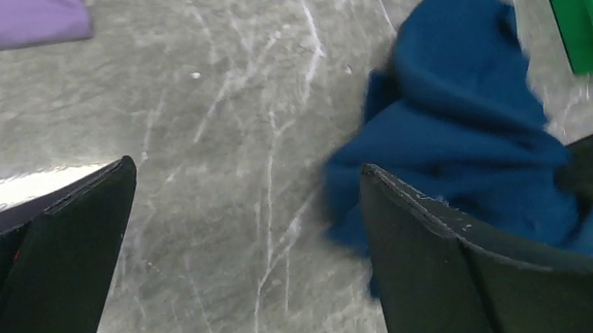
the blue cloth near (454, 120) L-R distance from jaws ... 7.8 inches right
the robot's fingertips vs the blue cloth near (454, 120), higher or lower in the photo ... lower
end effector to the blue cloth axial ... 7.2 inches
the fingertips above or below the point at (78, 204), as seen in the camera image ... above
